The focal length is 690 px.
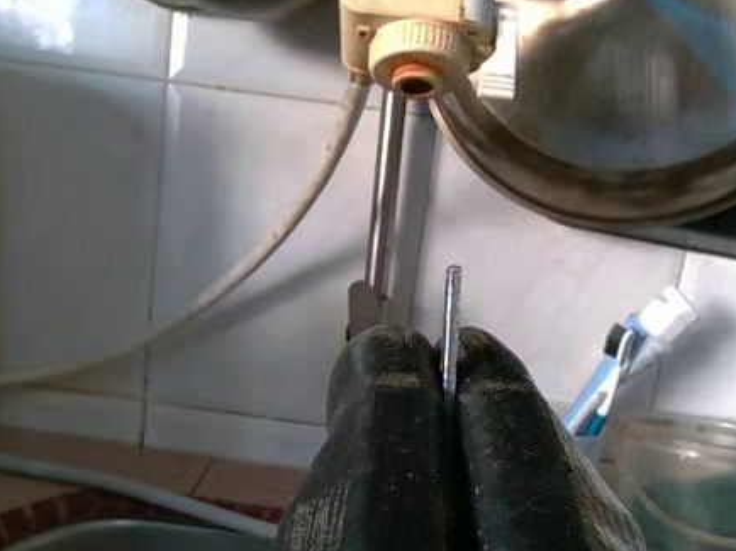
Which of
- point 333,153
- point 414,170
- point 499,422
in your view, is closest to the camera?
point 499,422

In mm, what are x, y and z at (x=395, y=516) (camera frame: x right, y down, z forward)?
(2, 21, 59)

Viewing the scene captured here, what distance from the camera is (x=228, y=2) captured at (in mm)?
395

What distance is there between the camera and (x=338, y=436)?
72mm

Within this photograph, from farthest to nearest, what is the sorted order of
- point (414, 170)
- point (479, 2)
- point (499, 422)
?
point (414, 170)
point (479, 2)
point (499, 422)

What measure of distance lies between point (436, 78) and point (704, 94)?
0.197 m

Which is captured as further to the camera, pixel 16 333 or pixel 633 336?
pixel 16 333

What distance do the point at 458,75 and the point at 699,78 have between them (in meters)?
0.187

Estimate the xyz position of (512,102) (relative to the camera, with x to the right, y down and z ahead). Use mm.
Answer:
(88, -105, 416)

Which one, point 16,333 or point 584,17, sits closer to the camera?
point 584,17

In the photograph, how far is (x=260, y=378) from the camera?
504mm

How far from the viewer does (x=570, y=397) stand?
50.0 cm

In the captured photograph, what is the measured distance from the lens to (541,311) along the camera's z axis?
49.1 centimetres

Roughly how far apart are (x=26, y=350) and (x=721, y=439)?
0.498m

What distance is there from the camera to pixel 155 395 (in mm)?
508

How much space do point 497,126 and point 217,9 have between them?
180 mm

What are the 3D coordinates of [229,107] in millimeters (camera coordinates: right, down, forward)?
(-95, -116, 477)

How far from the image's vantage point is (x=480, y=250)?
0.486 meters

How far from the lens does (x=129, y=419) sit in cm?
51.1

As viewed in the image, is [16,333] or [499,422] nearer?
[499,422]

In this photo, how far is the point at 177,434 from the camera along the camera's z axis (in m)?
0.512

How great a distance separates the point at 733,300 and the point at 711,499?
161 millimetres

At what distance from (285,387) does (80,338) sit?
154mm
